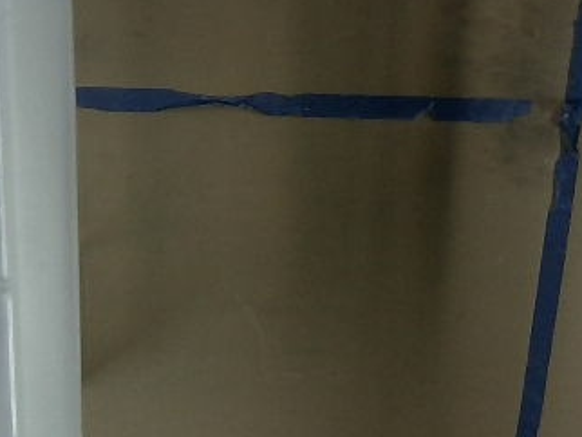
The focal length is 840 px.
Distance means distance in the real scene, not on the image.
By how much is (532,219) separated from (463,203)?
3.1 centimetres

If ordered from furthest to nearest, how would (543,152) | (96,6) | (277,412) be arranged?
(277,412) → (543,152) → (96,6)

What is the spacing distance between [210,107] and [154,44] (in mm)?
34

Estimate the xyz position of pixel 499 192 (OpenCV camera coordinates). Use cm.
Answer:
(8.8, -1.1, 36.2)

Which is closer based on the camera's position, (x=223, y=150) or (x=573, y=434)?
(x=223, y=150)

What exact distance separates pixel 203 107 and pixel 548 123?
0.144m

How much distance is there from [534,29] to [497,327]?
131mm

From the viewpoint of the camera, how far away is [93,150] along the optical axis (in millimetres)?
348

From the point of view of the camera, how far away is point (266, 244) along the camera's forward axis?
364 millimetres

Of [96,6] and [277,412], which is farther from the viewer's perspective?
[277,412]

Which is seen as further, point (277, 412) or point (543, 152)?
point (277, 412)

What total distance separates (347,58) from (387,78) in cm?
1.8

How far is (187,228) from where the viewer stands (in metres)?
0.360

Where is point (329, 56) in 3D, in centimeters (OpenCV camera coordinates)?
(1.6, -6.6, 34.2)

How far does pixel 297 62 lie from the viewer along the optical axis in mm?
342

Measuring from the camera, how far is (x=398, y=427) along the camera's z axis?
0.393m

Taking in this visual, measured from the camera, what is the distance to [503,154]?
357 mm

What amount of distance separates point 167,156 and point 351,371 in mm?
129

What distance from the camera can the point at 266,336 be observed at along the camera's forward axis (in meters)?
0.376

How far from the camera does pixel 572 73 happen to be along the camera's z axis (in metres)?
0.349

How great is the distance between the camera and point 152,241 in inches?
14.22

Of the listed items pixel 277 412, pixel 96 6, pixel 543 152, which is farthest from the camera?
pixel 277 412

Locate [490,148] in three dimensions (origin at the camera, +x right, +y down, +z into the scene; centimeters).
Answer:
(8.3, -2.9, 35.6)
